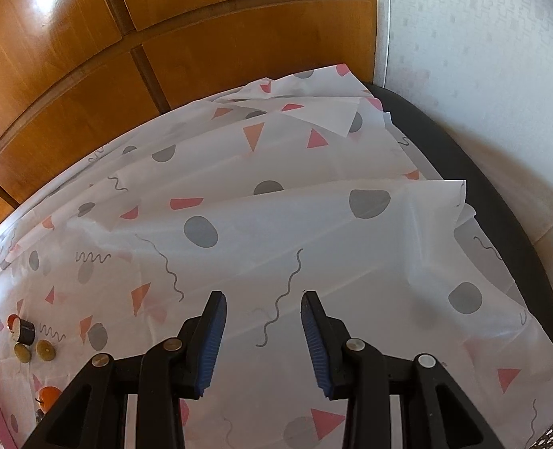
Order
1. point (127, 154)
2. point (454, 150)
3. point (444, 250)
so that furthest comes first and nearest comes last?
point (127, 154), point (454, 150), point (444, 250)

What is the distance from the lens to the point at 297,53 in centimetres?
32.6

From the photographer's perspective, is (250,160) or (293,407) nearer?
(293,407)

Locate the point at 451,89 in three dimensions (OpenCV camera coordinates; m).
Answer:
(0.262, -0.201, 0.256)

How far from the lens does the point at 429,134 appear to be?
11.16 inches

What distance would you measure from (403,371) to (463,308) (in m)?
0.134

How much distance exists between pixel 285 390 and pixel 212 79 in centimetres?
39.3

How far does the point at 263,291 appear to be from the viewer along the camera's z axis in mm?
193

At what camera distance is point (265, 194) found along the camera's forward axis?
7.43 inches

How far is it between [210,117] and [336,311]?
29.5cm

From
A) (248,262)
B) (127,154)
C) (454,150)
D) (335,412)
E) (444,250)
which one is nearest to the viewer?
(335,412)

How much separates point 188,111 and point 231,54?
0.109m

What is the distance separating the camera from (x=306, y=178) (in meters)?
0.252

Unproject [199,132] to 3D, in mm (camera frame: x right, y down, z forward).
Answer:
(-103, -126, 308)

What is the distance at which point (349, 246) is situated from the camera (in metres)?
0.184

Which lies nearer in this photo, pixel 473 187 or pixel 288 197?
pixel 288 197

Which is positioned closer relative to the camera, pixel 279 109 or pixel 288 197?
pixel 288 197

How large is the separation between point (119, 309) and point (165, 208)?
0.391 feet

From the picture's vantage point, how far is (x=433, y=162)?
25.5cm

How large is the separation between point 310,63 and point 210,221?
0.326 metres

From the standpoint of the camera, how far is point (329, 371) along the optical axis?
66 millimetres

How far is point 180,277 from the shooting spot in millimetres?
210

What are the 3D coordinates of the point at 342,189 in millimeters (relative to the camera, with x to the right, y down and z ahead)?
(48, -26, 173)
